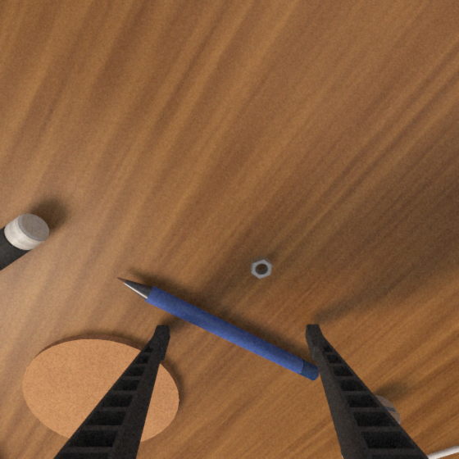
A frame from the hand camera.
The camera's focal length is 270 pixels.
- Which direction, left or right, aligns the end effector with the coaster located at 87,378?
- Left
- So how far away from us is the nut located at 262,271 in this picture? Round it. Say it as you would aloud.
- Fourteen centimetres
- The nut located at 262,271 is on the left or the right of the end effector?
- Right
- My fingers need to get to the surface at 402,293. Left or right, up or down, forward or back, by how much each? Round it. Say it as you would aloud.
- Right nine centimetres; up two centimetres; forward one centimetre
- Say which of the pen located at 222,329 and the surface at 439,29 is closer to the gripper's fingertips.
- The pen located at 222,329
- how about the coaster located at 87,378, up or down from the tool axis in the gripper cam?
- Down
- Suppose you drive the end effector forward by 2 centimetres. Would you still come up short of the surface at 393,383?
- No
